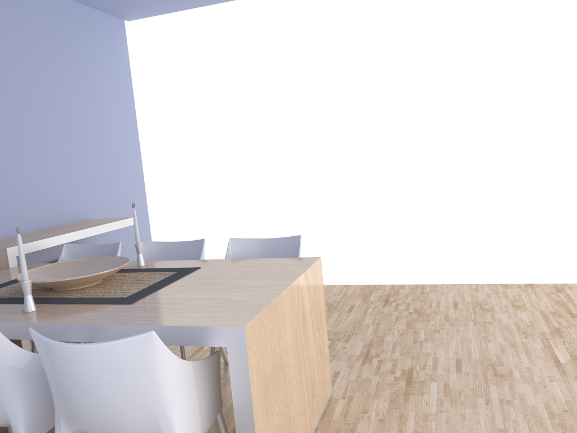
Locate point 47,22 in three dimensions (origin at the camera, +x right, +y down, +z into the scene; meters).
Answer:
(-1.91, -1.53, 3.96)

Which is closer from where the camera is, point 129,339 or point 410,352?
point 129,339

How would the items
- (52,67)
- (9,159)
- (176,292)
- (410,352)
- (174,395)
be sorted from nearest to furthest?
(174,395) → (176,292) → (410,352) → (9,159) → (52,67)

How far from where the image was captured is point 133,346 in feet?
4.51

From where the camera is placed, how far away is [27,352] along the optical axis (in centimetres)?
167

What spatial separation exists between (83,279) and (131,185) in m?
2.89

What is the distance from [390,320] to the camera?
358 cm

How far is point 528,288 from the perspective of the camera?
13.2ft

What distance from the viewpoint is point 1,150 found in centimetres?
350

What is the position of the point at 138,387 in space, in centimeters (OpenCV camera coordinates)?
(-42, 48, 141)

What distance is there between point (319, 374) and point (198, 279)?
0.73m

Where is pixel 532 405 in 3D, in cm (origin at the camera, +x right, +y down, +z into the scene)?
(112, 87, 230)

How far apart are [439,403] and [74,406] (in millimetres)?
1666

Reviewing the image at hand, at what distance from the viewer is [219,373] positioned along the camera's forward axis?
174cm

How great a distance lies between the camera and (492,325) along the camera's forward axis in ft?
10.9

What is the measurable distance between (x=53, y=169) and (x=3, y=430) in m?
2.09

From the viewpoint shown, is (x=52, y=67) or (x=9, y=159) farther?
(x=52, y=67)

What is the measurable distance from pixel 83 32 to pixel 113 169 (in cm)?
122

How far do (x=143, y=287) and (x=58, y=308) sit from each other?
0.35 m

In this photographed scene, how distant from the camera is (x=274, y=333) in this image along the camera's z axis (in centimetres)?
181

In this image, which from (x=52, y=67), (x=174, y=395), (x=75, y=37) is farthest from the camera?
(x=75, y=37)

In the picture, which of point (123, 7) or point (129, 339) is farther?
point (123, 7)

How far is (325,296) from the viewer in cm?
433
